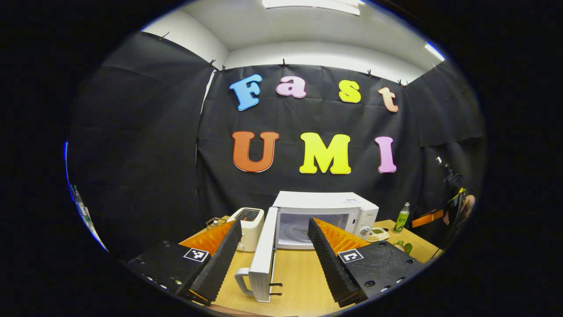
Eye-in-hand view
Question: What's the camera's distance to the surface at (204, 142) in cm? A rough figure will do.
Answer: 87 cm

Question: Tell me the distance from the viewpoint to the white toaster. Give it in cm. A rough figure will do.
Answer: 43 cm

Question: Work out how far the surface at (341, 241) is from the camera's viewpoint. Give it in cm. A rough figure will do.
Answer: 8 cm

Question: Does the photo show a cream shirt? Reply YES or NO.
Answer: NO

